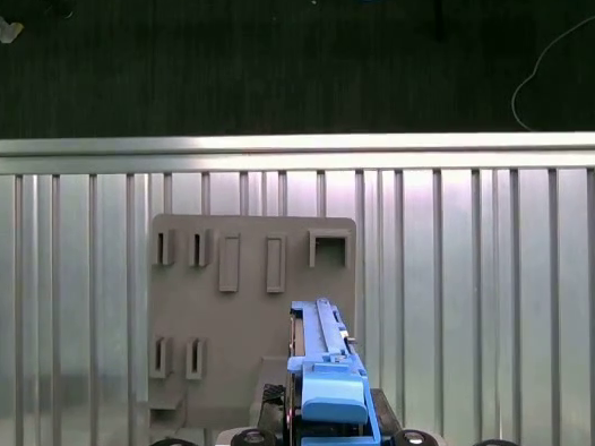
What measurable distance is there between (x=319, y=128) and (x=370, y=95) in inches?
6.89

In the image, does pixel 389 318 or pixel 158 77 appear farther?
pixel 158 77

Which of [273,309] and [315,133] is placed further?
[315,133]

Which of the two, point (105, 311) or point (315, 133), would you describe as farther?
point (315, 133)

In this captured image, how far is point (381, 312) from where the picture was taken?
1.516 feet

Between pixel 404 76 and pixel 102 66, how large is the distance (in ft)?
2.883

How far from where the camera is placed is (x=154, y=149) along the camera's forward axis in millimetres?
462

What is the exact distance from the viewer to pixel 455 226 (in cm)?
46.1

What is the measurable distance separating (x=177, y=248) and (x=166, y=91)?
0.967 m

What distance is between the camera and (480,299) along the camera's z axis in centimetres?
46.1

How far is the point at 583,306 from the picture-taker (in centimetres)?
46.0

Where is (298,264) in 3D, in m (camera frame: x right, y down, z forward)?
(0.000, 0.041, 0.452)

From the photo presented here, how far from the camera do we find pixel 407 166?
46.1 cm

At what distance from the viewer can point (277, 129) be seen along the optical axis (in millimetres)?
1288

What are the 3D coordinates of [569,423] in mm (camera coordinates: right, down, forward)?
(281, 208, 461)

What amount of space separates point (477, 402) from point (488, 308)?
0.098 meters

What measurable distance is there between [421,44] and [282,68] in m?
0.409

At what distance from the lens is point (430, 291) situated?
462 mm

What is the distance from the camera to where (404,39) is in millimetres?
1283

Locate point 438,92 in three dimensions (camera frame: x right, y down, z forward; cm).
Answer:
(40.7, -37.8, 128.4)

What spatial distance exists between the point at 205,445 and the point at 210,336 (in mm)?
114
